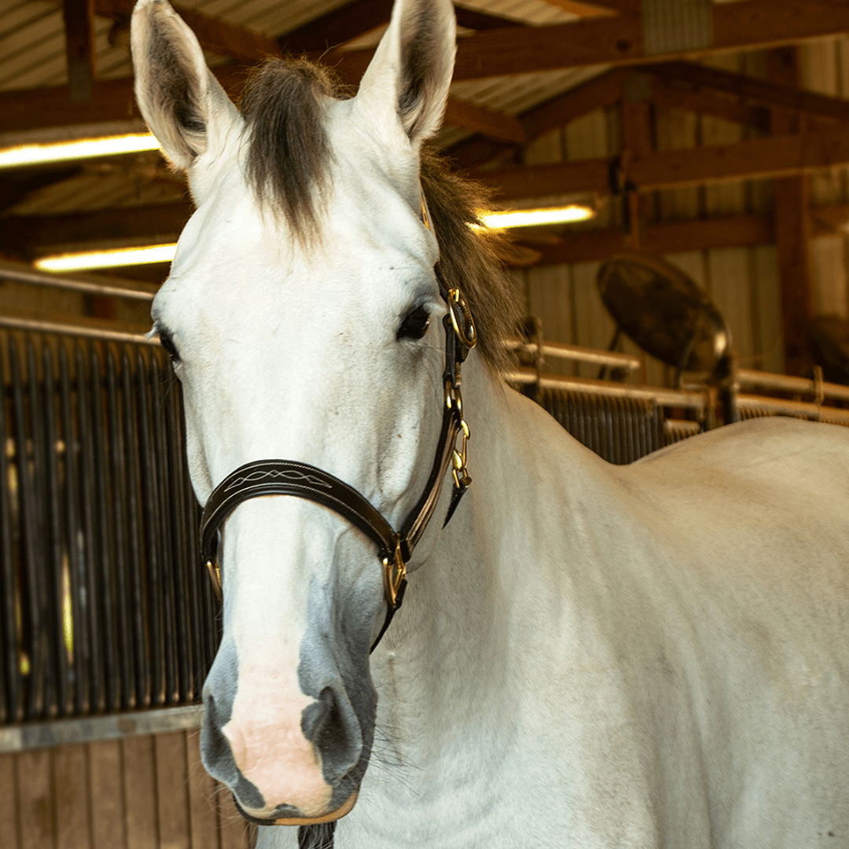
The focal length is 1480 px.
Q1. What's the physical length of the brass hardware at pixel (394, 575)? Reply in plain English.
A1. The maximum extent of the brass hardware at pixel (394, 575) is roughly 0.06 meters.

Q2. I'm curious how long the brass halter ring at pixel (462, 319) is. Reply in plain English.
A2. The longest visible dimension of the brass halter ring at pixel (462, 319) is 0.06 meters.

